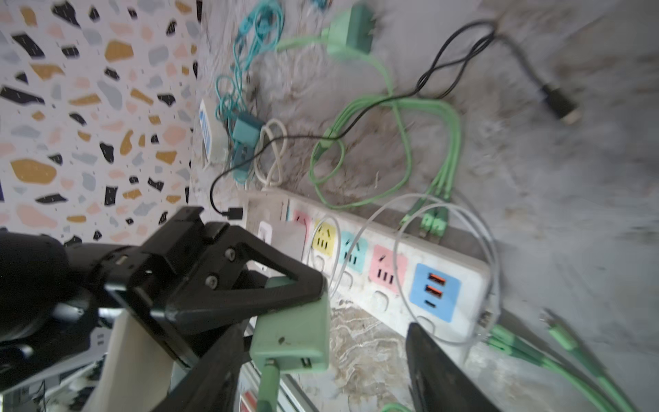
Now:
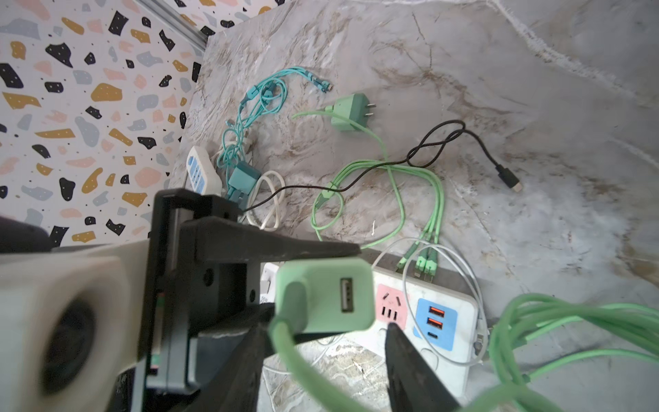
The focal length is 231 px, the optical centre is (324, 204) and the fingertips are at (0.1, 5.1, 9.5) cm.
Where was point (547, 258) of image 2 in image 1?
[603, 218]
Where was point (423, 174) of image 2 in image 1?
[437, 109]
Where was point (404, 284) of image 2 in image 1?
[402, 246]
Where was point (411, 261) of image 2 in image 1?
[414, 219]
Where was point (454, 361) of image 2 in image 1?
[454, 338]
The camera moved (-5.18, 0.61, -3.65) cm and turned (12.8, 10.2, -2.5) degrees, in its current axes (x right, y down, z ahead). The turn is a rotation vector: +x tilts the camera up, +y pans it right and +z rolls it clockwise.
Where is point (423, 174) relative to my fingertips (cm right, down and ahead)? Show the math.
In image 1: (437, 109)
Lens distortion: small
Corrected for the turn = (437, 109) rotated by (-12.8, -10.2, 2.5) degrees = (387, 173)
Parallax in x = 387 - 423 = -36 px
Pixels from centre = 387 - 324 = 63 px
Depth = (focal length × move right - pixels from centre × move ahead) / parallax = (231 × (-5.18) - 63 × (-3.65)) / (-36) = (-1196.58 - (-229.95)) / (-36) = -966.63 / (-36) = 26.9 cm
Right of the camera ≈ 11.5 cm
Down from the camera ≈ -3.3 cm
Offset = (right, down, depth) - fingertips = (11.5, -3.3, 26.9) - (0.1, 5.1, 9.5) = (11.4, -8.4, 17.4) cm
Between the fingers? no
